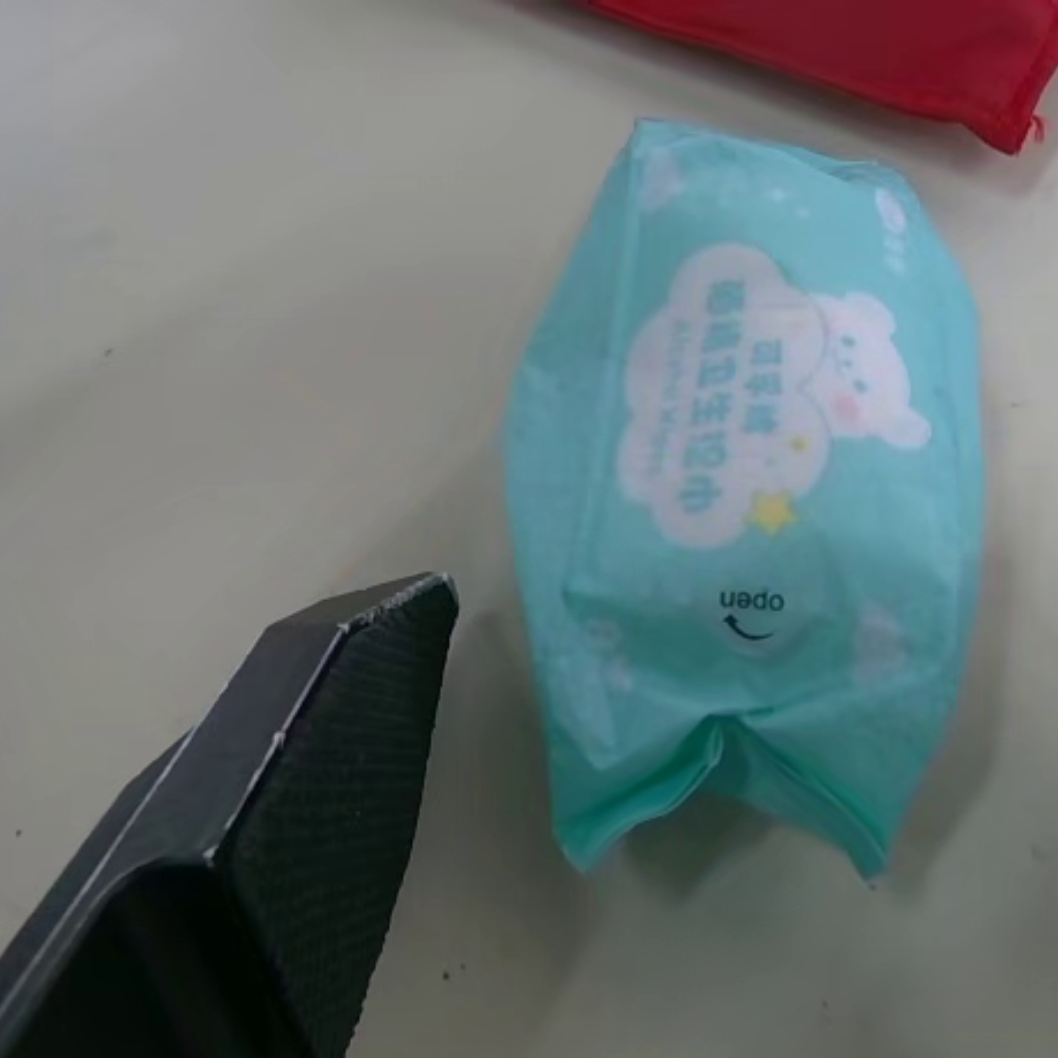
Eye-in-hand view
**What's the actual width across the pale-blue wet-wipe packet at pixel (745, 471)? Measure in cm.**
about 5.3 centimetres

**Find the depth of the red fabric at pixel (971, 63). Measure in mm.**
about 152 millimetres

